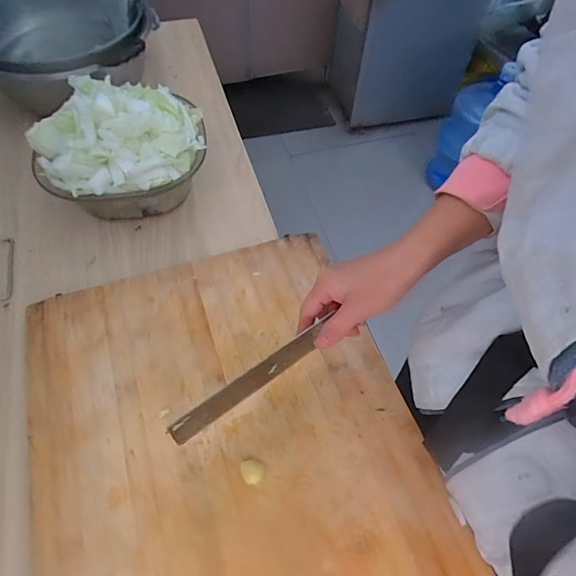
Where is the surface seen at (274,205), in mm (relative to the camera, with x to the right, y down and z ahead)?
(-59, -362, 1771)

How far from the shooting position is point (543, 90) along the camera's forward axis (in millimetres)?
193

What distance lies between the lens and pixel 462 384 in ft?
1.121

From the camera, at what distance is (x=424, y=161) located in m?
1.882

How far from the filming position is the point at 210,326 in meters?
0.460

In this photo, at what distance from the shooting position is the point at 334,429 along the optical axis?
1.320ft

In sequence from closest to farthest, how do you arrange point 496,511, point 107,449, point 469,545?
point 496,511 → point 469,545 → point 107,449

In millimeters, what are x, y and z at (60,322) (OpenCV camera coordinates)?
(-257, 39, 454)

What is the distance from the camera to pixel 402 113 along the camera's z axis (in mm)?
1731

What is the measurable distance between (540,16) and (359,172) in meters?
0.882

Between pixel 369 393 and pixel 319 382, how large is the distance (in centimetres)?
5.4

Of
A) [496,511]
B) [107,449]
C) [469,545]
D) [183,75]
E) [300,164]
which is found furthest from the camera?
[300,164]

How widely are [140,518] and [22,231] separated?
0.410 metres

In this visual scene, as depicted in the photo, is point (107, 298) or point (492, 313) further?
point (107, 298)

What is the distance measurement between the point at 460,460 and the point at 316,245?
0.299 m

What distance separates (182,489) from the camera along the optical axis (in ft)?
1.208

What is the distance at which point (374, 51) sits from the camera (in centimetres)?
145.9

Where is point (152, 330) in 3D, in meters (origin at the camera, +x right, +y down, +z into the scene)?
(-0.152, 0.047, 0.454)

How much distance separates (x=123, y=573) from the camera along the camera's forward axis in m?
0.337

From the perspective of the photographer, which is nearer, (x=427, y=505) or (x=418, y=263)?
(x=418, y=263)

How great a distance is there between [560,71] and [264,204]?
0.446 meters

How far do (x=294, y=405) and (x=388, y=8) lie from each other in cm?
145.1
